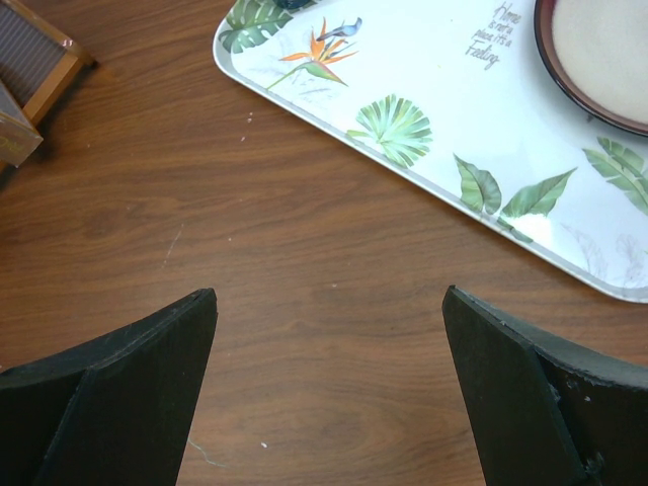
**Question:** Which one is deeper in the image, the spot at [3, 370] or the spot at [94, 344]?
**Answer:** The spot at [3, 370]

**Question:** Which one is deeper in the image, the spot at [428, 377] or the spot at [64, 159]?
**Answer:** The spot at [64, 159]

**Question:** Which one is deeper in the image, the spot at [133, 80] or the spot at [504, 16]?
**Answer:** The spot at [133, 80]

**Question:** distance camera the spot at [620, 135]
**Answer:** 29.6 centimetres

